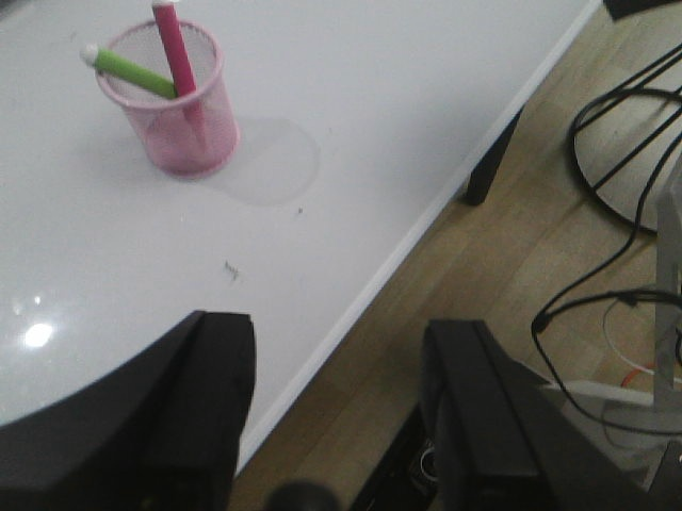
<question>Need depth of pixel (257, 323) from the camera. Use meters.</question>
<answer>0.390 meters.</answer>
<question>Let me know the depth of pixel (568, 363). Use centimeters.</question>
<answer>I'd estimate 115.3 centimeters.</answer>
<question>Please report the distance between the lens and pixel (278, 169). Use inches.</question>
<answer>It's about 17.6 inches away.</answer>
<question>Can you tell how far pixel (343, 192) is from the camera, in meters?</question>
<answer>Roughly 0.438 meters from the viewpoint.</answer>
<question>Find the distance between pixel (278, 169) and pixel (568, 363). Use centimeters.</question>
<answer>I'd say 95.8 centimeters.</answer>
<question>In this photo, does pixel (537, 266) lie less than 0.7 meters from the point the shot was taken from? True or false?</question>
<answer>False.</answer>
